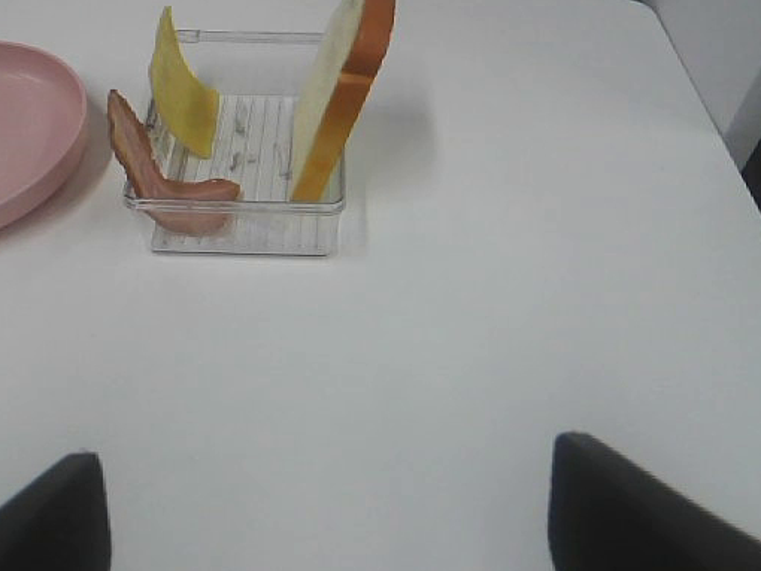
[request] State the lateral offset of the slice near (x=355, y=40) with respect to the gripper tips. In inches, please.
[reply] right by 1.1 inches
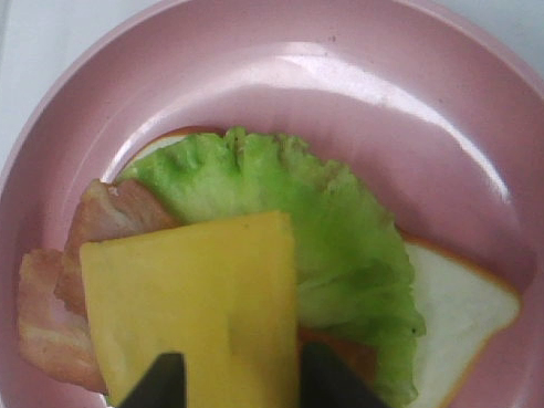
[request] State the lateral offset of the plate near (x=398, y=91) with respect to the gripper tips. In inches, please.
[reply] right by 2.1 inches
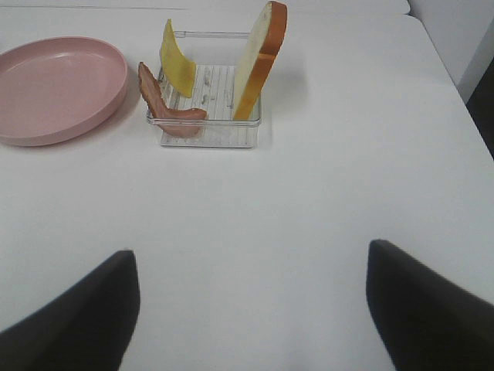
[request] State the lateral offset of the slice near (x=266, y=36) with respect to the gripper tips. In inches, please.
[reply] right by 1.1 inches
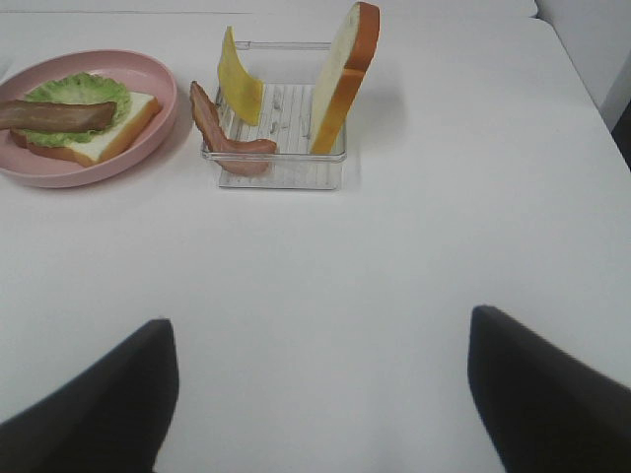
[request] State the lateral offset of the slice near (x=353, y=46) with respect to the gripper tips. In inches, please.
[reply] right by 1.5 inches
